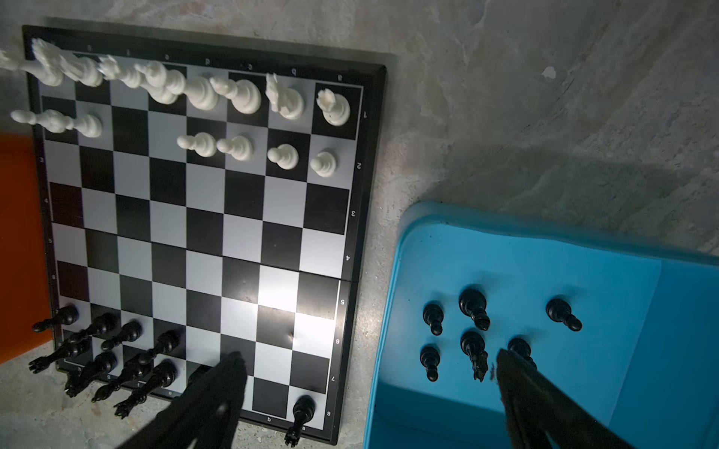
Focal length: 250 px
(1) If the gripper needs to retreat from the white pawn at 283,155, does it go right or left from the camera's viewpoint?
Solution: Right
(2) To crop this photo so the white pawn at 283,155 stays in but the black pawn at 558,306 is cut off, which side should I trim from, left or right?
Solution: Right
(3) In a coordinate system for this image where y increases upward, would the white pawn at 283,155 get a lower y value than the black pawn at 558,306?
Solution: No
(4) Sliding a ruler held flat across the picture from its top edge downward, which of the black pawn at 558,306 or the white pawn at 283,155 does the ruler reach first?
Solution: The white pawn
